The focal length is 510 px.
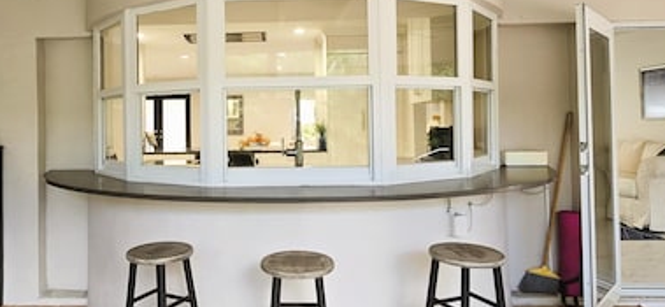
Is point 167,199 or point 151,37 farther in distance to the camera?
point 151,37

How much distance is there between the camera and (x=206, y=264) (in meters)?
2.70

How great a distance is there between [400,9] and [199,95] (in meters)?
1.26

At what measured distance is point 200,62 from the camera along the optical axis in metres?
2.85

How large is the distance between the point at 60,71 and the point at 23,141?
586mm

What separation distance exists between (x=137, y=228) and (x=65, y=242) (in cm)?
122

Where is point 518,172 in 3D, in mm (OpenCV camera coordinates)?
(1155, 113, 3571)

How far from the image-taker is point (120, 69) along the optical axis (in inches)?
124

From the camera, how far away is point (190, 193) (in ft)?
8.48

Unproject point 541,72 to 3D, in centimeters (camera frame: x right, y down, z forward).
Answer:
(146, -59, 399)

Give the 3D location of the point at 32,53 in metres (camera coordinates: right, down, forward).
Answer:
(-2.15, -0.71, 3.36)

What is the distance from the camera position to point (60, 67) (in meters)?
3.55

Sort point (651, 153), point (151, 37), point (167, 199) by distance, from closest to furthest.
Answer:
point (167, 199) → point (151, 37) → point (651, 153)

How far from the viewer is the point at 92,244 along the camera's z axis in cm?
314

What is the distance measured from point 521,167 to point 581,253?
0.63 meters

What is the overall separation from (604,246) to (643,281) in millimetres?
871

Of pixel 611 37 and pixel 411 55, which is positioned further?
pixel 611 37

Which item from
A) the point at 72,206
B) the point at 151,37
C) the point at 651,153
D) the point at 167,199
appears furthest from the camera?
the point at 651,153

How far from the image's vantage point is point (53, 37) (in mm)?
3416

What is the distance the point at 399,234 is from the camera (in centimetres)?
283

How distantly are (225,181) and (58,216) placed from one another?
5.34 ft

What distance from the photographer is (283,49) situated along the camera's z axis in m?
2.92

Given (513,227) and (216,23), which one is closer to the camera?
(216,23)
